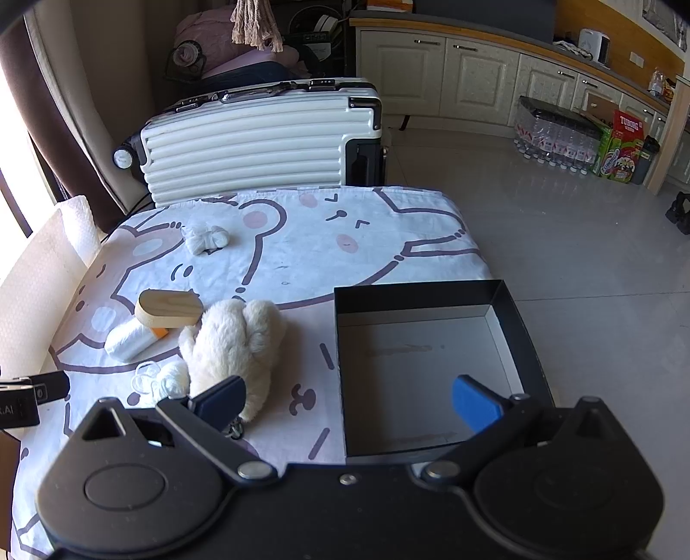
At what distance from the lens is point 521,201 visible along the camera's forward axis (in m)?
0.912

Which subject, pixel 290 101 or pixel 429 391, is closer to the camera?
pixel 429 391

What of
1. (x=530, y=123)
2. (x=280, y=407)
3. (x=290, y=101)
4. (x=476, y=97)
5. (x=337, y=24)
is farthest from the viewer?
(x=476, y=97)

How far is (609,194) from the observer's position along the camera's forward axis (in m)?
1.019

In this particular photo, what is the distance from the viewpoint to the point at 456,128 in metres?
1.258

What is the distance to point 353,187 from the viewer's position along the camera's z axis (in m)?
0.572

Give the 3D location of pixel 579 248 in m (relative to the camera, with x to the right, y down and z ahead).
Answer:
(0.671, -0.149, 0.766)

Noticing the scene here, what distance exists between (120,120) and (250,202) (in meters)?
0.386

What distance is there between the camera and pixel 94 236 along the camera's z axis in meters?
0.503

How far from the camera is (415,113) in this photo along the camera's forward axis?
1.215m

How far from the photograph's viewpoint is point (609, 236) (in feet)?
2.691

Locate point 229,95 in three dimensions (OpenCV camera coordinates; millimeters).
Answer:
(-229, -380, 480)

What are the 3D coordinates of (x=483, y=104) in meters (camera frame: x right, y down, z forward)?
(0.590, -0.874, 1.160)

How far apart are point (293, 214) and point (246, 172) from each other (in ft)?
0.454

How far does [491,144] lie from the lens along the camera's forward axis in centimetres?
121.1

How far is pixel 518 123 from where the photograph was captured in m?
1.145

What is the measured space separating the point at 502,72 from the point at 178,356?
1.529 meters

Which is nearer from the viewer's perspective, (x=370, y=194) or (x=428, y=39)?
(x=370, y=194)

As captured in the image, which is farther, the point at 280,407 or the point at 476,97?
the point at 476,97

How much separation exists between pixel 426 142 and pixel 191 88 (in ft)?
3.018

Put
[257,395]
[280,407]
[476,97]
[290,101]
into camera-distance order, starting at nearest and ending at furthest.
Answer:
[257,395] → [280,407] → [290,101] → [476,97]

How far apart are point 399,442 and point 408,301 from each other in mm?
154

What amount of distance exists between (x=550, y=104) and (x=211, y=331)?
1626mm
